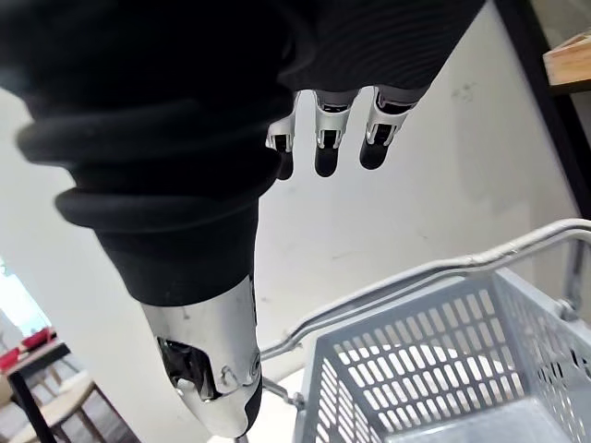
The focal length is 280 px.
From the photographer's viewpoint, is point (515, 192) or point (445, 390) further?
point (515, 192)

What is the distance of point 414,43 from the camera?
61 millimetres

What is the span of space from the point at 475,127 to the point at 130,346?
89.6 cm

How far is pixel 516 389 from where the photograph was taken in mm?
349

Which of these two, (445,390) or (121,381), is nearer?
(445,390)

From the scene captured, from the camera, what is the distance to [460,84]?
0.537 m

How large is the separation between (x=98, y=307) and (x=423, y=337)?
2.235ft

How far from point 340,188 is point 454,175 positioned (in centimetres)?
23.8

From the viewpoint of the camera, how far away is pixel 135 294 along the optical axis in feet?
0.262

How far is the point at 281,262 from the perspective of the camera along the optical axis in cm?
63.2

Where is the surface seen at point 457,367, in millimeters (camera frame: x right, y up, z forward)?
(233, -186, 380)

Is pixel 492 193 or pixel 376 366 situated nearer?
pixel 376 366

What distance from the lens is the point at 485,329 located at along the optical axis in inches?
14.18

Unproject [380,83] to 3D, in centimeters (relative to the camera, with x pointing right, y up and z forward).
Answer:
(2.9, 4.6, 8.5)

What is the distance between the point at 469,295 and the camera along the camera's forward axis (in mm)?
344

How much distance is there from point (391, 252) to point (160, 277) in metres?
0.612

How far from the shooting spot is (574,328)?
21.1cm

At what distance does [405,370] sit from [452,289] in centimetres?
13.3

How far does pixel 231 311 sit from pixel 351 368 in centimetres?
38.0

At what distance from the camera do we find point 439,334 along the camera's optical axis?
1.189 feet

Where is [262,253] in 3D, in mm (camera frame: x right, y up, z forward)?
(-57, -48, 631)
